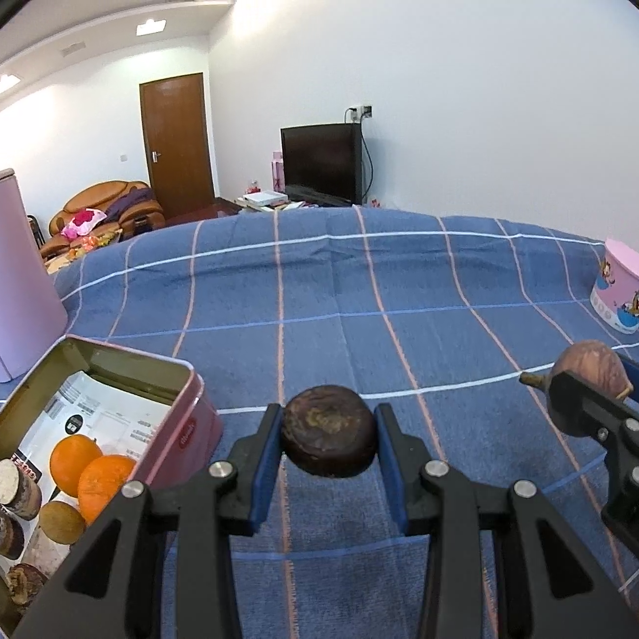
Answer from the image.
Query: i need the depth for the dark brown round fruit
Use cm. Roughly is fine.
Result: 10
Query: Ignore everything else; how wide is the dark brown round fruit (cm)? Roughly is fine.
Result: 3
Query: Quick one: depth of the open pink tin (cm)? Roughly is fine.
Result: 13
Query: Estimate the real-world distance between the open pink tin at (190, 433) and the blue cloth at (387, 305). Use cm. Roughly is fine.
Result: 20
